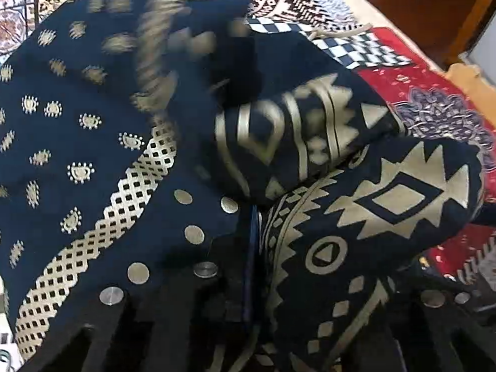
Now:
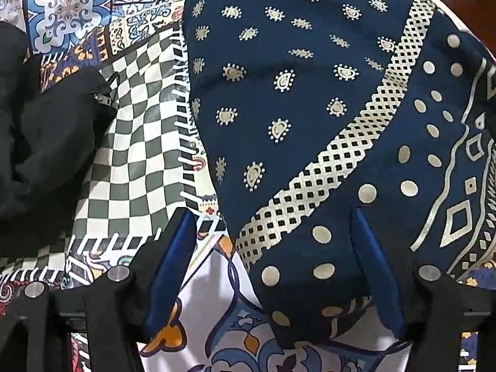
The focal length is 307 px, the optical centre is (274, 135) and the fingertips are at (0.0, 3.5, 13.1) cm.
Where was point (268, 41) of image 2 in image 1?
[21, 146]
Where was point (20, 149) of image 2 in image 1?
out of view
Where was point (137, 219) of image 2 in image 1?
[1, 316]
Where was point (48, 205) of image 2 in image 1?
out of view
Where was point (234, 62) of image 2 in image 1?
out of view
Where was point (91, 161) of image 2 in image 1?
out of view
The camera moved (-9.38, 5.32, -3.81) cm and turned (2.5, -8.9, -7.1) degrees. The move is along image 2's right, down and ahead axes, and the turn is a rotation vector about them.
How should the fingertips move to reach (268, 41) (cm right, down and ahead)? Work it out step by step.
Match in image 1: (21, 146)
Lens distortion: too large to triangulate
Depth by eye ≈ 15.8 cm
Right of the camera ≈ -0.3 cm
Down from the camera ≈ -5.0 cm
From the fingertips = (right, down, depth) − fingertips = (-0.3, -5.0, 15.8) − (0.0, 3.5, 13.1) = (-0.3, -8.5, 2.7) cm
Between the fingers? no
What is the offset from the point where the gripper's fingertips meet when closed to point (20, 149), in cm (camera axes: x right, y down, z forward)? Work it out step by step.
Match in image 1: out of view, so can't triangulate
Depth by eye ≈ 15.3 cm
Right of the camera ≈ -17.0 cm
Down from the camera ≈ 1.0 cm
From the fingertips = (right, down, depth) − fingertips = (-17.0, 1.0, 15.3) − (0.0, 3.5, 13.1) = (-17.0, -2.5, 2.2) cm
Between the fingers? no
